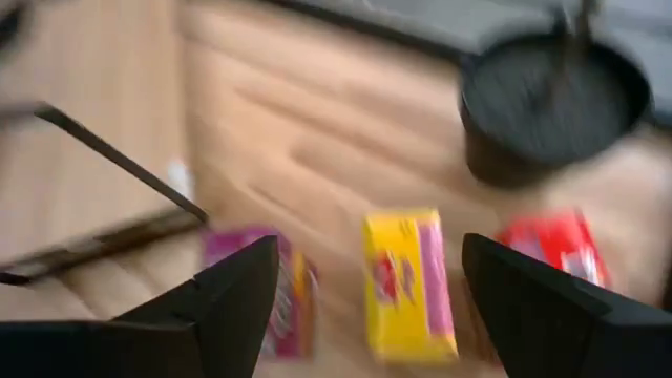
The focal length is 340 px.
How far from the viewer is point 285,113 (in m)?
0.38

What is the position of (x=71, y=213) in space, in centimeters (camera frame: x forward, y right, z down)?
(30.7, -24.8, 2.1)

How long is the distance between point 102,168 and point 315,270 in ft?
0.75

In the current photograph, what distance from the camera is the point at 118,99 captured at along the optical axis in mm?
360

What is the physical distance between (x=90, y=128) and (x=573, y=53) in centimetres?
42.8

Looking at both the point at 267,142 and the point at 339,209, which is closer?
the point at 339,209

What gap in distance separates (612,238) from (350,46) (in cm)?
32.6

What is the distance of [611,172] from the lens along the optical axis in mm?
296

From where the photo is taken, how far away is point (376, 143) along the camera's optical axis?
344 millimetres

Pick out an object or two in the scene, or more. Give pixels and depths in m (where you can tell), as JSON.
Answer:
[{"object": "pink-purple box", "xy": [285, 299]}, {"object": "red box", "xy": [551, 244], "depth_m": 0.166}, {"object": "yellow box", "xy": [408, 282], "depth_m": 0.161}]

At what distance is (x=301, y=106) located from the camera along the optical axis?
37.8 centimetres

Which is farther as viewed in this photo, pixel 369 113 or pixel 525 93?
pixel 369 113

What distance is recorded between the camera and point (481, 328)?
0.851 ft

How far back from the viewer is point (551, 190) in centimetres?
29.7

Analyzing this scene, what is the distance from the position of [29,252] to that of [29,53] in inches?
11.16

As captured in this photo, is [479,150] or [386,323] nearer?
[386,323]

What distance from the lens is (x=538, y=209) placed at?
0.957 feet

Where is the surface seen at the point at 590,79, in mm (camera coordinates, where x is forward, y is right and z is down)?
(227, 166, -75)
